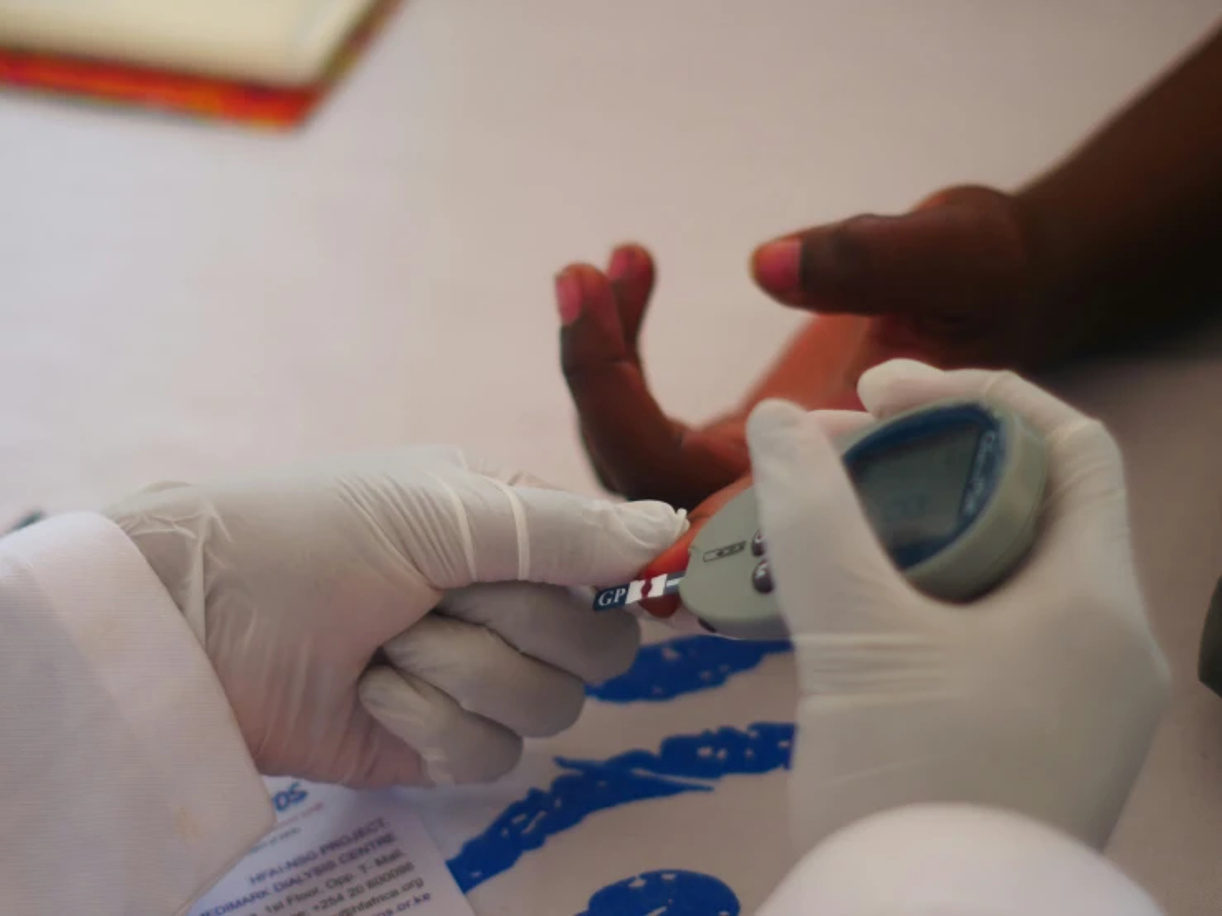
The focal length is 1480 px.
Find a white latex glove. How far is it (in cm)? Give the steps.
Location: (396, 607)
Opposite edges: (167, 587), (634, 622)
Size in pixels = sqrt((634 - 167)^2 + (622 - 587)^2) = 468 px
True size ≈ 11.7 cm
Depth = focal length * true size / size in pixels = 1480 * 11.7 / 468 = 37.0 cm
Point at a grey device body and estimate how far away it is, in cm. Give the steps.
Location: (935, 576)
Opposite edges: (680, 596), (1044, 486)
Size in pixels = sqrt((1044 - 680)^2 + (596 - 486)^2) = 380 px
True size ≈ 7.4 cm
Depth = focal length * true size / size in pixels = 1480 * 7.4 / 380 = 28.8 cm
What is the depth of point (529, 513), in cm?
36.4
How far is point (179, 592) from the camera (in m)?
0.362
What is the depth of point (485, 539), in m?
0.364
